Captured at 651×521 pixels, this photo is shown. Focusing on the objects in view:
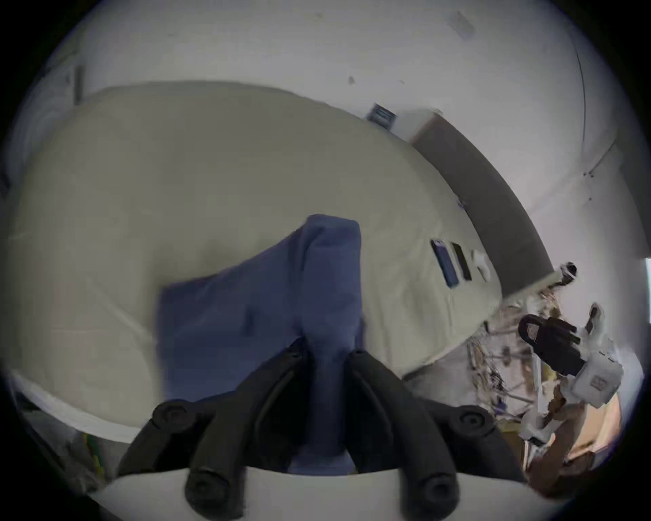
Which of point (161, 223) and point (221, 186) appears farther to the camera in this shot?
point (221, 186)

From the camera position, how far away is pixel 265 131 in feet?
1.318

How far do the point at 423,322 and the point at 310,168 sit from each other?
1.372ft

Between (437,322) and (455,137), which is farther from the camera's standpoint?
(455,137)

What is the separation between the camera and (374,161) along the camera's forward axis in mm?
592

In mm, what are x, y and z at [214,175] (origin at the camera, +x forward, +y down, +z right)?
(271, -145, -189)

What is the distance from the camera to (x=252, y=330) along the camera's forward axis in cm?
17.6

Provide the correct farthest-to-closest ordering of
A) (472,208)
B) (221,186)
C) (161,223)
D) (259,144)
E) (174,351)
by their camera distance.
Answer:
(472,208)
(259,144)
(221,186)
(161,223)
(174,351)

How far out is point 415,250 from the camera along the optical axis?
17.84 inches

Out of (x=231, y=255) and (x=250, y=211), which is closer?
(x=231, y=255)

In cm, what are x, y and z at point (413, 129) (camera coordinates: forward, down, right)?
(105.5, -92.5, 61.7)

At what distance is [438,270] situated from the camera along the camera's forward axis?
0.471m

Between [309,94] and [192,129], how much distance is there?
0.787 metres

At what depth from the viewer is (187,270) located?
0.194 metres

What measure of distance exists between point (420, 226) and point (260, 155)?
47.0 cm

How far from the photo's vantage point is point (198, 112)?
331mm

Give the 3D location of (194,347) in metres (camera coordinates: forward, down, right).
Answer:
(0.157, 0.090, -0.137)

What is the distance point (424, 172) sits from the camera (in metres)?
0.823

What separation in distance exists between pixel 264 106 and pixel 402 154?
0.669 m

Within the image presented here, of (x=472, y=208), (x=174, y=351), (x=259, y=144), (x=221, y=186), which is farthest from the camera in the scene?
(x=472, y=208)

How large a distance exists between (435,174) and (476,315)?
790mm

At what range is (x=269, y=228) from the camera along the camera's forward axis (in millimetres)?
278

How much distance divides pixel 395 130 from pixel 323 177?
1074 mm
